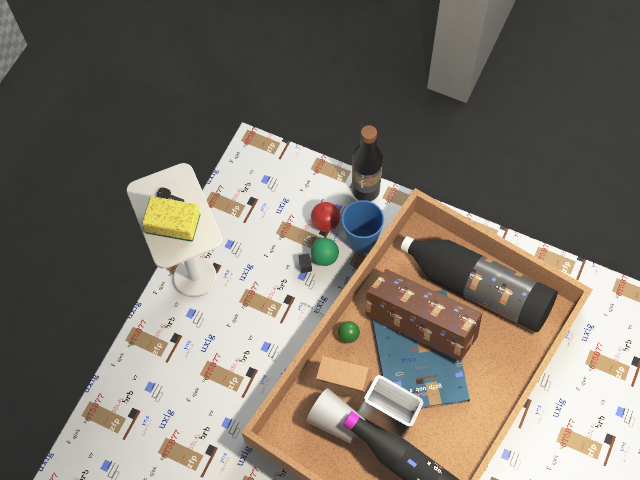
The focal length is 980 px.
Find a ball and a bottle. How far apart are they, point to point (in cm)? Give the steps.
Ball: at (324, 251), depth ≈ 194.8 cm
Bottle: at (367, 166), depth ≈ 192.3 cm
Difference across the image ≈ 18.7 cm
Depth difference = 194.8 - 192.3 = 2.5 cm
Total distance = √(difference across the image² + depth difference²) = √(18.7² + 2.5²) = 18.9 cm
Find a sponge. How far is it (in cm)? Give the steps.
Location: (171, 218)
Edges: (144, 214), (197, 223)
Size in the image = √((197 - 144)² + (223 - 214)²) = 54 px
Real size ≈ 9.1 cm
Depth = focal length · real size / size in the image = 980 · 9.1 / 54 = 165.1 cm
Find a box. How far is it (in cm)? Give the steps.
Location: (423, 314)
Edges: (370, 288), (475, 339)
Size in the image = √((475 - 370)² + (339 - 288)²) = 117 px
Real size ≈ 22.0 cm
Depth = focal length · real size / size in the image = 980 · 22.0 / 117 = 184.3 cm
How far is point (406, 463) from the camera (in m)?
1.738
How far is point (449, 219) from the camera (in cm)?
197.6
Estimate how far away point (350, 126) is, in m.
3.193
